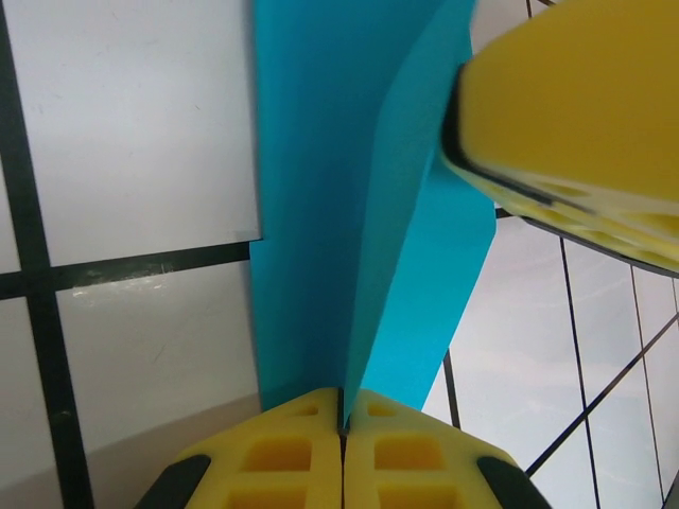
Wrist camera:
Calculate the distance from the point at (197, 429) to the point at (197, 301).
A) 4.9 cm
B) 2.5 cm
B) 2.5 cm
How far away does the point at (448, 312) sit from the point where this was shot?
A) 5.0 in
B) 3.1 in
A) 5.0 in
